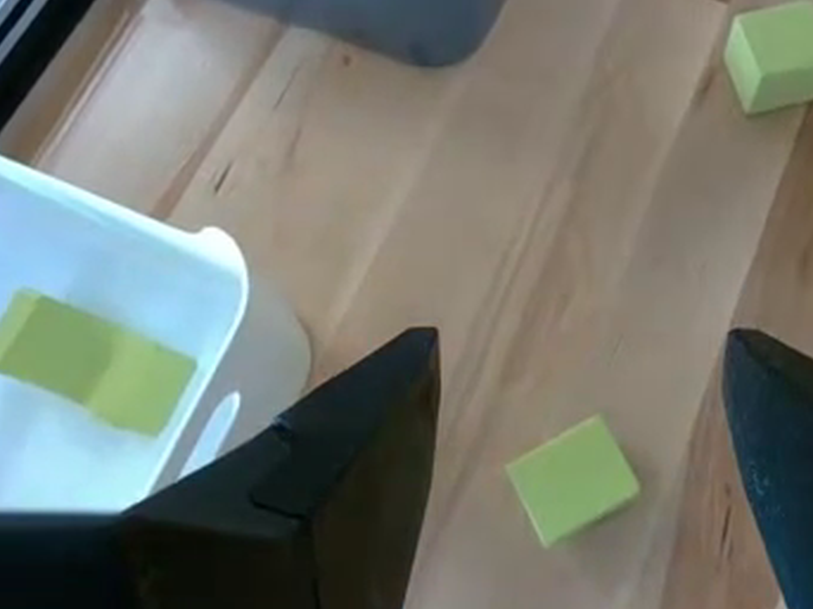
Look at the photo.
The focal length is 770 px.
The range from the camera to the green block is two hundred seventy-seven millimetres.
Edge to edge, the green cube spans thirty-seven millimetres.
